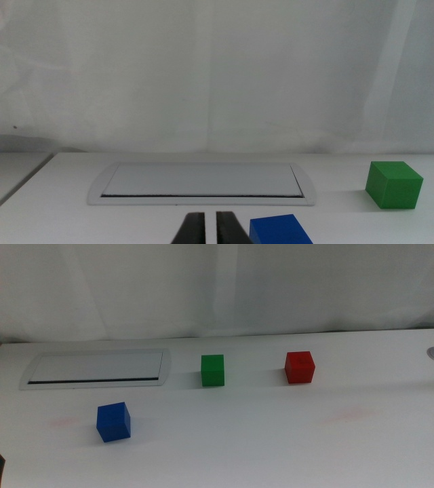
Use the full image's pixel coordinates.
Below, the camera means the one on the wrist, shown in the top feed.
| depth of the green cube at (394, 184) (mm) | 409 |
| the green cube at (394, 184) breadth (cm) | 7 |
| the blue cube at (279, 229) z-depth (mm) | 314 |
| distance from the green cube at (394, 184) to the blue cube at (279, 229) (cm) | 20 |
